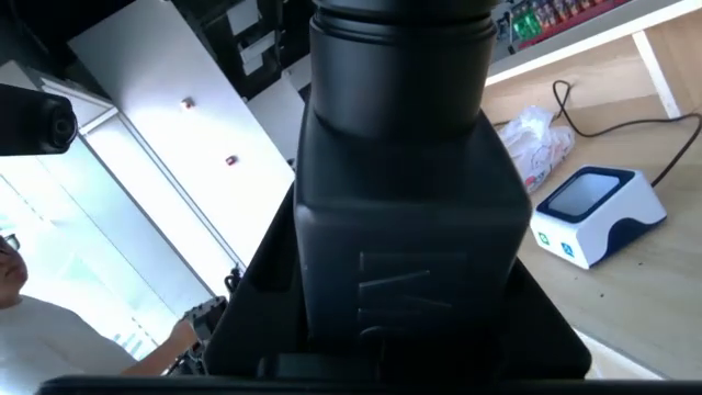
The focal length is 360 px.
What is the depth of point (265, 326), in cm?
7.1
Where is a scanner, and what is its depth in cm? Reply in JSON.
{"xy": [598, 214], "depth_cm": 39.2}
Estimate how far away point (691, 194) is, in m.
0.412
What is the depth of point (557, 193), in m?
0.464
